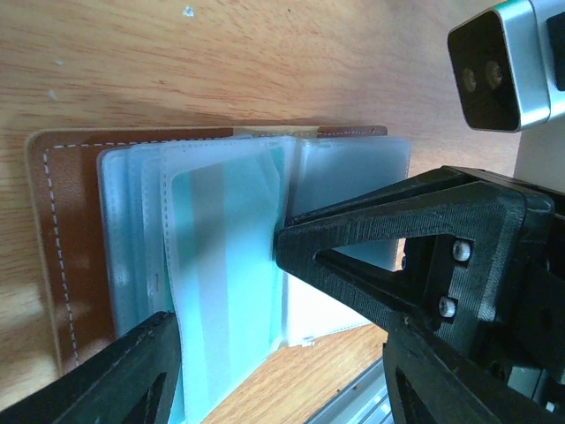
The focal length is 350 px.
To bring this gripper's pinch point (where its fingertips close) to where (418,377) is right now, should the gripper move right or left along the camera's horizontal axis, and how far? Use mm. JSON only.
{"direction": "right", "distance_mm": 31}

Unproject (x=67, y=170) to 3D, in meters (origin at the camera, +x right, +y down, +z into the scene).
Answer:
(-0.053, -0.010, 0.085)

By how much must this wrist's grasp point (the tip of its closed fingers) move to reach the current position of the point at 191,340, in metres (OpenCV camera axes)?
(-0.029, 0.007, 0.013)

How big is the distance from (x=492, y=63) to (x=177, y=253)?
0.398ft

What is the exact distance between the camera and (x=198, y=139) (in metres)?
0.110

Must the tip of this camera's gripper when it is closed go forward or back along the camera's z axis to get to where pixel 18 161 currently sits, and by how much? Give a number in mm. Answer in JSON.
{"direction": "back", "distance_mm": 18}

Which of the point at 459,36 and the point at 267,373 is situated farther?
the point at 267,373

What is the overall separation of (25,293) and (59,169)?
3.2cm

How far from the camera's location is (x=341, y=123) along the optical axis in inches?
6.42

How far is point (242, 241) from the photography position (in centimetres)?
11.8

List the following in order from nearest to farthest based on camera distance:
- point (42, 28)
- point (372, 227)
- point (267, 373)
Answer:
1. point (42, 28)
2. point (372, 227)
3. point (267, 373)

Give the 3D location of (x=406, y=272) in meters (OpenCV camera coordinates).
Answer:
(0.056, 0.028, 0.151)

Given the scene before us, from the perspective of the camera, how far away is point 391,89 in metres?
0.190

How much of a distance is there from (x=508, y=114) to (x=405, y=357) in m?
0.090

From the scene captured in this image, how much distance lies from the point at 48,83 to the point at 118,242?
0.136 ft

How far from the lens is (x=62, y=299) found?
91 millimetres

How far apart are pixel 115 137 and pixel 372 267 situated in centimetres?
11.3

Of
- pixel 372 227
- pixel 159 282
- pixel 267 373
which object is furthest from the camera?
pixel 267 373

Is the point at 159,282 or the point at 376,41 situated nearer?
the point at 159,282

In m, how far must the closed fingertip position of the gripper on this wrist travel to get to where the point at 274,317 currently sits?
0.051

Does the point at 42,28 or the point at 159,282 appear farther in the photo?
the point at 159,282

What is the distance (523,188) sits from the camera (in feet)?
0.376

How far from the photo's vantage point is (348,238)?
123 millimetres

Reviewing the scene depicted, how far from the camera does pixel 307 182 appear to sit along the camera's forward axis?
0.140 m

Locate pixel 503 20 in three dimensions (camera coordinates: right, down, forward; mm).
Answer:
(69, -58, 106)

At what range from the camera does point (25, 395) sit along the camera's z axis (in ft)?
0.296
